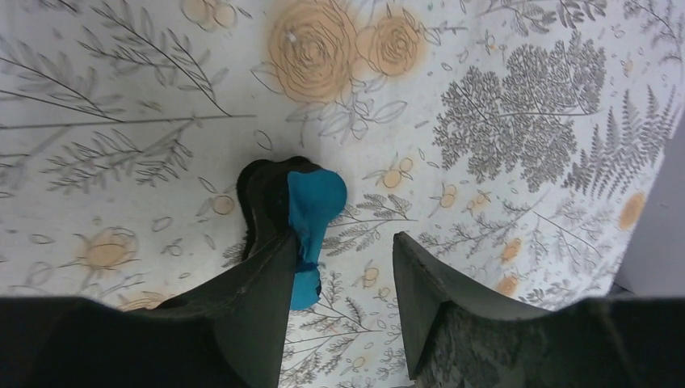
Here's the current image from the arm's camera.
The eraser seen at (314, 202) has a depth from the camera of 6 inches.
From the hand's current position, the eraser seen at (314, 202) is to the left.
